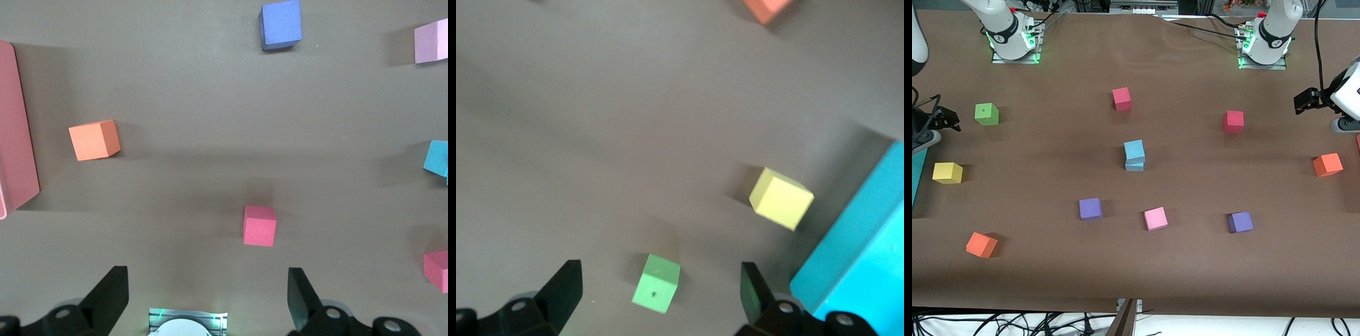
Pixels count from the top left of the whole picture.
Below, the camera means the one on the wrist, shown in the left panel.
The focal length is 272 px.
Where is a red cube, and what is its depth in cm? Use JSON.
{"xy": [259, 226], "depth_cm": 52.8}
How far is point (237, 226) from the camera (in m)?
0.599
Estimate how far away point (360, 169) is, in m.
0.553
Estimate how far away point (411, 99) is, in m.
0.510
